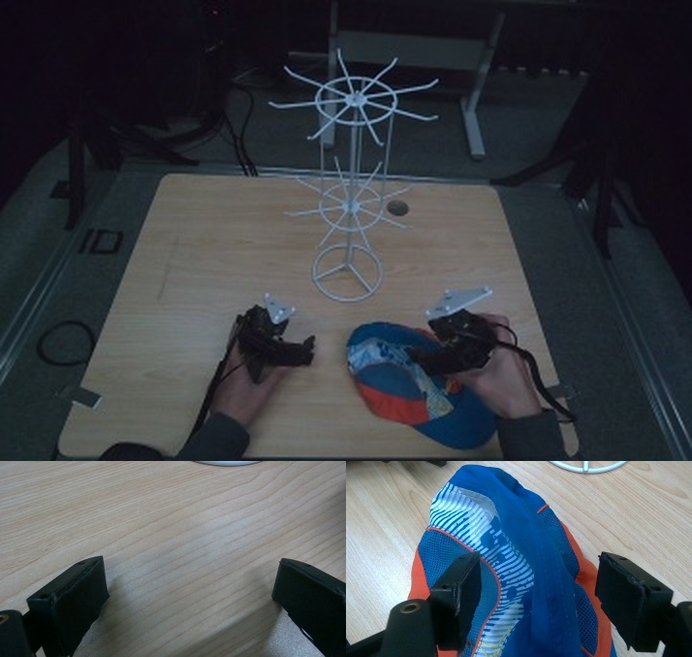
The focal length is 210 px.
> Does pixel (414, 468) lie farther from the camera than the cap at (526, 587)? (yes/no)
yes
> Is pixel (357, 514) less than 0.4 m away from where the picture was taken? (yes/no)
yes
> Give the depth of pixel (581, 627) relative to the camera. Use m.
approx. 0.141 m
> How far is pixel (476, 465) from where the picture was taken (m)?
approx. 0.145 m
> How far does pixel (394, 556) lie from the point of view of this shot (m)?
approx. 0.210 m
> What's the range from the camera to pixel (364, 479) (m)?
approx. 0.235 m
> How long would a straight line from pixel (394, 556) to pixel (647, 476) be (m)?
approx. 0.290 m
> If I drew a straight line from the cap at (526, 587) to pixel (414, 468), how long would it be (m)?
approx. 0.197 m
